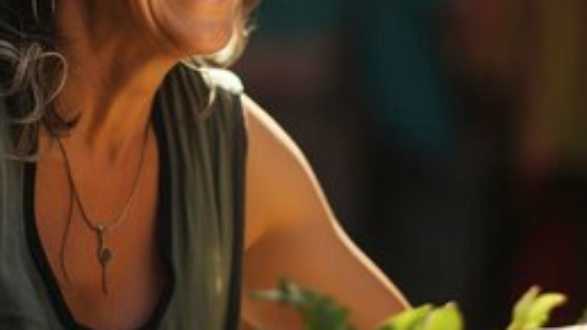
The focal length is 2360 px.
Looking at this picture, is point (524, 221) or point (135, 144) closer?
point (135, 144)

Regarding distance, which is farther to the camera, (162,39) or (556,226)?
(556,226)

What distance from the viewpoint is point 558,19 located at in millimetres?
7796

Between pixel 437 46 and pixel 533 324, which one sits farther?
pixel 437 46

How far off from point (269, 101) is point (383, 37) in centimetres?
45

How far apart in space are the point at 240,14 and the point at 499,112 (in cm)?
554

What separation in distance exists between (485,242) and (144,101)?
5.47 metres

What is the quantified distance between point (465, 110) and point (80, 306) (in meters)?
6.34

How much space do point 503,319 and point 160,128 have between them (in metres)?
5.29

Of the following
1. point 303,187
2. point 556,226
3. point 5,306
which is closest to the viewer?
point 5,306

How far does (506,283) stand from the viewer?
27.4ft

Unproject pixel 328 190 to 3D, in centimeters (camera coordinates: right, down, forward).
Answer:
(12, 9, 809)

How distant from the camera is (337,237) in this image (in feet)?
11.2

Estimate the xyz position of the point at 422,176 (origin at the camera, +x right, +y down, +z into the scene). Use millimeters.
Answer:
(451, 39, 8334)

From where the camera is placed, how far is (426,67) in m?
8.13

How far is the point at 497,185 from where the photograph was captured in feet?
28.4

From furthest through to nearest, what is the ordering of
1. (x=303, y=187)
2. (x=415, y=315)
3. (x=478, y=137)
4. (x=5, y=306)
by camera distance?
(x=478, y=137) > (x=303, y=187) > (x=5, y=306) > (x=415, y=315)

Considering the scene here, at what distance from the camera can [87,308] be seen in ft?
9.91

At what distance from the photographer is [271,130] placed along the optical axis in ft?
11.2

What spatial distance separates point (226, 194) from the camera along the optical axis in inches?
129

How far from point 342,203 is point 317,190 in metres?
4.73

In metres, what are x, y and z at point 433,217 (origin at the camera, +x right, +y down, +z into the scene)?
(0.49, 0.18, 8.41)

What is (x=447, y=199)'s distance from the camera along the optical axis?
8437 millimetres
